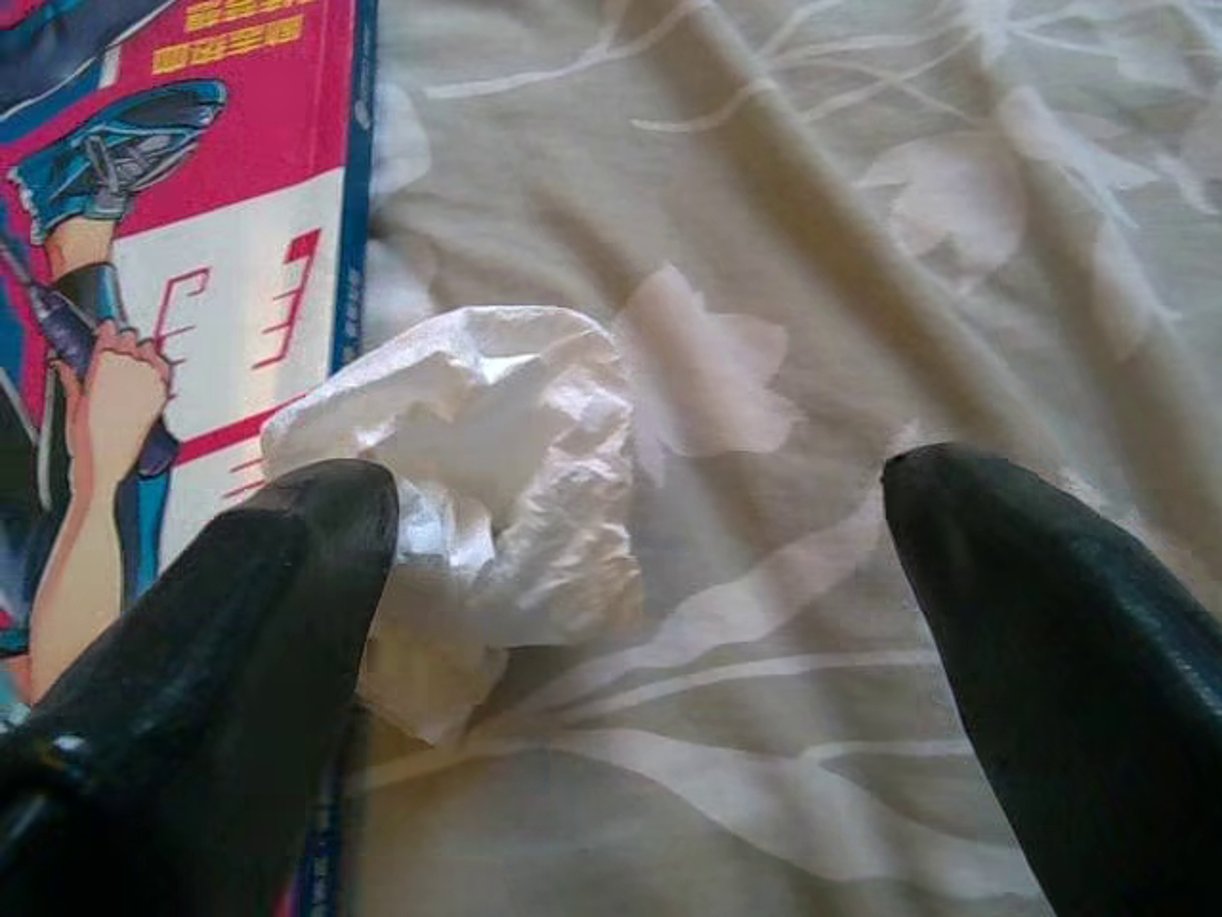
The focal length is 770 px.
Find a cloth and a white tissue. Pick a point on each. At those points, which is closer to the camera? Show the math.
Cloth: at (863, 230), depth ≈ 15.9 cm
White tissue: at (493, 409), depth ≈ 10.8 cm
Compare the depths: 10.8 < 15.9
Closer to the camera: white tissue
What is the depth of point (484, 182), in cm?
15.7
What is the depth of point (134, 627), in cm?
6.0
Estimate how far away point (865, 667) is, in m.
0.138
